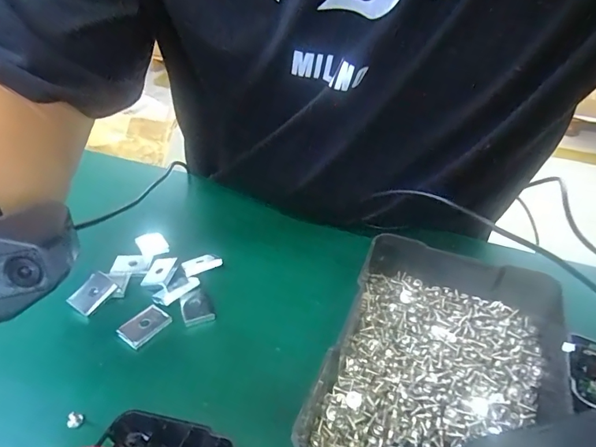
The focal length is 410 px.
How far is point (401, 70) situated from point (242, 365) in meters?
0.194

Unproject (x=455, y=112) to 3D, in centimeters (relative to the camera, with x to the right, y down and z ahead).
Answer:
(8.8, -6.2, 23.1)

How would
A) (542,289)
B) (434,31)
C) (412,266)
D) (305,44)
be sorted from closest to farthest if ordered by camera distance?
(434,31) < (305,44) < (542,289) < (412,266)

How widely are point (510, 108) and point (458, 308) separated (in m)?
0.125

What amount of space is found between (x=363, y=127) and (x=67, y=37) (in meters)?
0.176

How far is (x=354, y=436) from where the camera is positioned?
0.675 feet

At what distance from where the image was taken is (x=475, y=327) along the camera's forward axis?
24.9 cm

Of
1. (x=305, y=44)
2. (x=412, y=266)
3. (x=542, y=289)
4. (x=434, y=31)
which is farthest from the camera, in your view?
(x=412, y=266)

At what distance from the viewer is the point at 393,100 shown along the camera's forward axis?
23.6 centimetres

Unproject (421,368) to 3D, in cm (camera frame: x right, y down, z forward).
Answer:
(7.1, 8.3, 23.7)

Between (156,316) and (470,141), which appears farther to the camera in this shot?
(156,316)

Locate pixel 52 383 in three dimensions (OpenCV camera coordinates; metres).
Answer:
(-0.139, 0.090, 0.233)

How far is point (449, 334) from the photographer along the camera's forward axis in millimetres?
248

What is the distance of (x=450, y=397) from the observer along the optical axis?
224 millimetres

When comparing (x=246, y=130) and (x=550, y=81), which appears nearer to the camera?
(x=550, y=81)

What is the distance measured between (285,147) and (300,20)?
9.5cm

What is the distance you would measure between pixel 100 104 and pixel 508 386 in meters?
0.301

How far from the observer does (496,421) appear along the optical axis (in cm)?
21.0

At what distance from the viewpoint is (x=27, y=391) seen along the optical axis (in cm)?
22.6

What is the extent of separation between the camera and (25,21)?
21.7cm

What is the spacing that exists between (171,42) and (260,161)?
10.2 cm

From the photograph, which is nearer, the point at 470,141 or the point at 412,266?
the point at 470,141

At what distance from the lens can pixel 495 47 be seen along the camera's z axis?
7.91 inches
